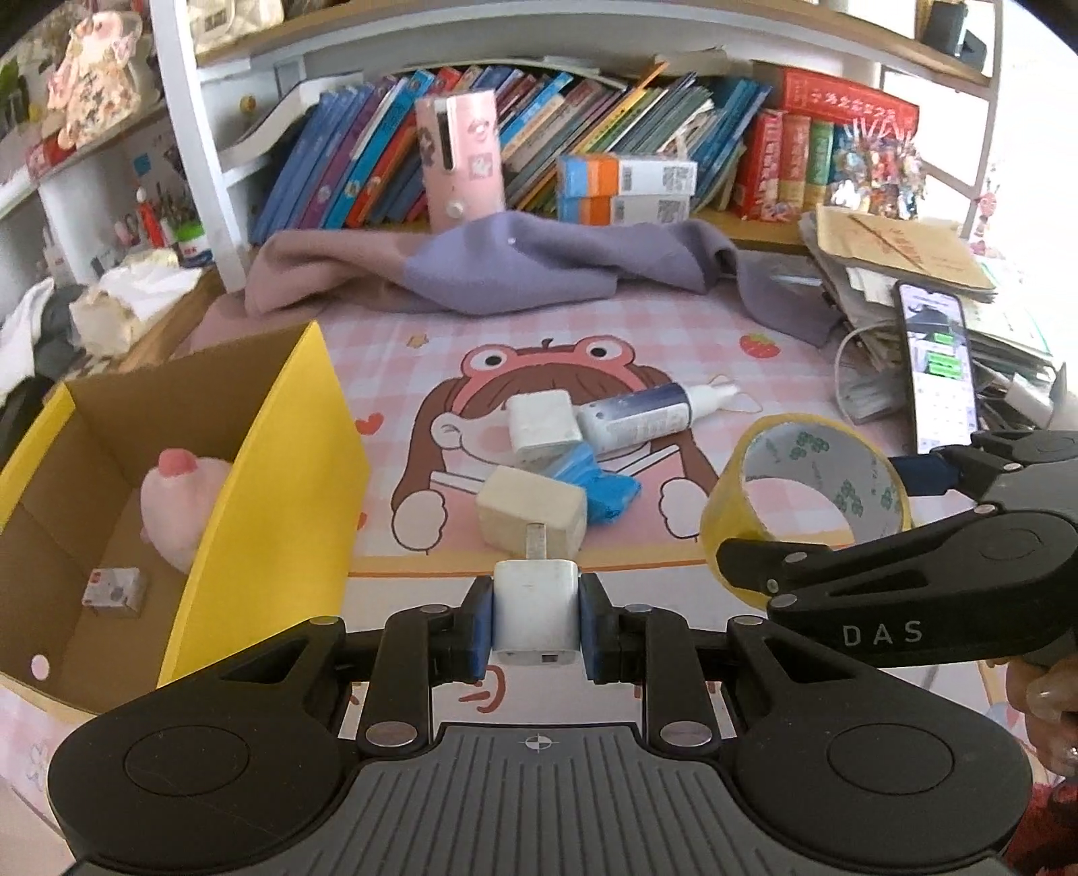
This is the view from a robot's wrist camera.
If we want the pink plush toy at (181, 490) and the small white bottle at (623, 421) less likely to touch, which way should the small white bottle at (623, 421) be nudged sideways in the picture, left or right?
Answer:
right
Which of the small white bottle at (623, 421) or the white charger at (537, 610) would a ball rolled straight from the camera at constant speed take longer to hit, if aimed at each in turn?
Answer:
the small white bottle
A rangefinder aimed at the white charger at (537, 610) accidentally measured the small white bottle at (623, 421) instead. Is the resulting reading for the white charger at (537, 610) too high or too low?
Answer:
too high
